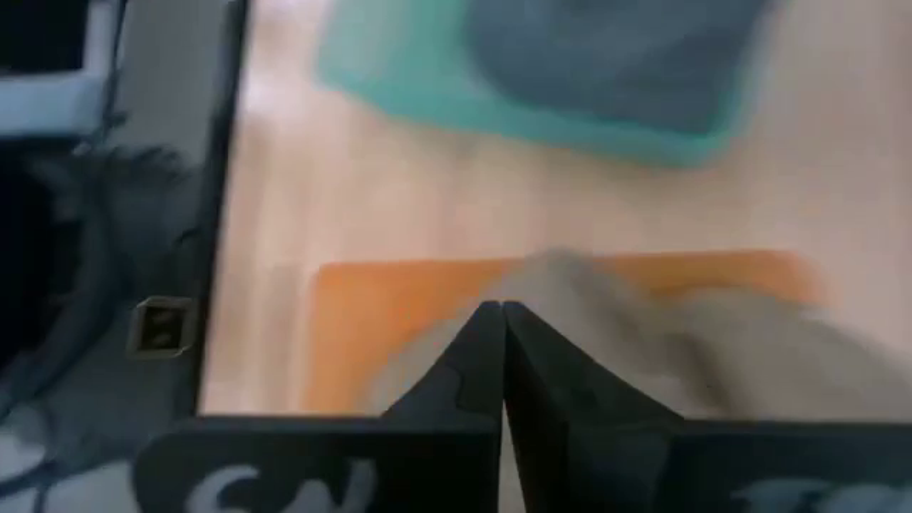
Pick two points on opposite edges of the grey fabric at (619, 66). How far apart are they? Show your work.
Actual size: about 16.6 cm
Endpoints: (478, 66), (741, 66)
Size in the image = 741 - 478 = 263 px
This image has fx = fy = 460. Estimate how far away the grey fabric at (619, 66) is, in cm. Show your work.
Distance = focal length * actual size / size in the image = 460 * 16.6 / 263 = 29.0 cm
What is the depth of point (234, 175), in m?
0.415
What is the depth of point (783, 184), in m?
0.255
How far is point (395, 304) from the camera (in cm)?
31.7
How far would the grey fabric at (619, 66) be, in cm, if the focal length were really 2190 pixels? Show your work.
Distance = focal length * actual size / size in the image = 2190 * 16.6 / 263 = 138.2 cm
